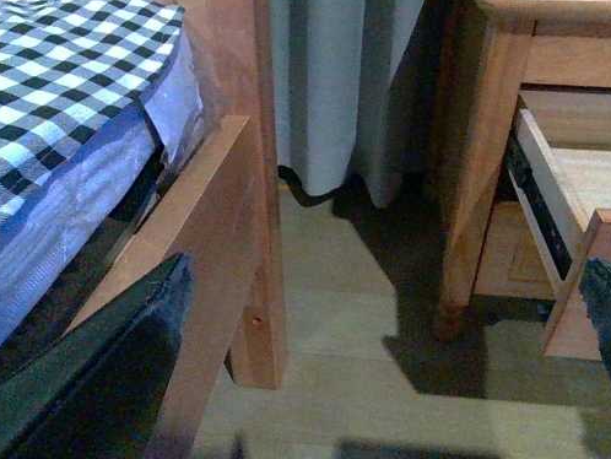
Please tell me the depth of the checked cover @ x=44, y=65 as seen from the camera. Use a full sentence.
The estimated depth of the checked cover @ x=44, y=65 from the camera is 26.7 centimetres.

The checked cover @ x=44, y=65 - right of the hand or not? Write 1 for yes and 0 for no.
0

